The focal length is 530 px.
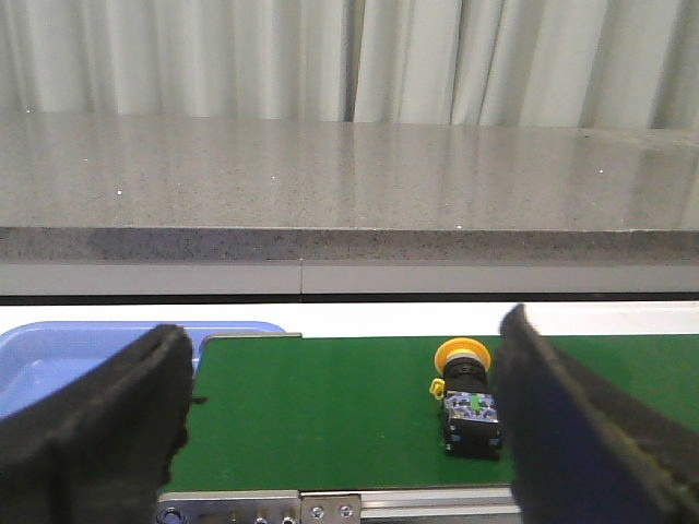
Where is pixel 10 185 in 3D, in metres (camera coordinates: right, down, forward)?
(-0.428, -0.066, 0.680)

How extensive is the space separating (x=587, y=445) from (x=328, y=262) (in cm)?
53.1

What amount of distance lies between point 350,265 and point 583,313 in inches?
10.77

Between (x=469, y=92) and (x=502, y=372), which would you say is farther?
(x=469, y=92)

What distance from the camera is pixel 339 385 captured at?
386 millimetres

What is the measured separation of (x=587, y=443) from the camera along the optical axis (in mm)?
79

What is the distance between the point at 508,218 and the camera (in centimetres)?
64.0

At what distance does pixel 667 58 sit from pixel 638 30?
85 millimetres

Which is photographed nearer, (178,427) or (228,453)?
(178,427)

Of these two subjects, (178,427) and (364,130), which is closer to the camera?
(178,427)

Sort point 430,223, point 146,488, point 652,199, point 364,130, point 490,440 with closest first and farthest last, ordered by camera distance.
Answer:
point 146,488 < point 490,440 < point 430,223 < point 652,199 < point 364,130

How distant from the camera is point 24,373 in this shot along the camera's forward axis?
0.483m

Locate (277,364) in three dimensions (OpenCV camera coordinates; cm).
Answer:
(-5.5, 9.6, 40.7)

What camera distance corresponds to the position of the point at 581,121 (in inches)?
46.37

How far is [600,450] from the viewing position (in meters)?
0.075

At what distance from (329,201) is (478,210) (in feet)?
0.612

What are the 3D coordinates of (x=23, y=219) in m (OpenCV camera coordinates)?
(-0.348, -0.019, 0.575)

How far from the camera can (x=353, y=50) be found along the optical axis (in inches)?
42.95

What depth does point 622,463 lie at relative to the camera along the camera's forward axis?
7.0 centimetres

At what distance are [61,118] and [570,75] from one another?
1041 mm

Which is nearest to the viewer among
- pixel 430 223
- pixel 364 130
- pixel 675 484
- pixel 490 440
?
pixel 675 484

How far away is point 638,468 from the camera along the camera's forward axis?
0.067 metres

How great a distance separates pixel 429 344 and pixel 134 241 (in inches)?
13.25
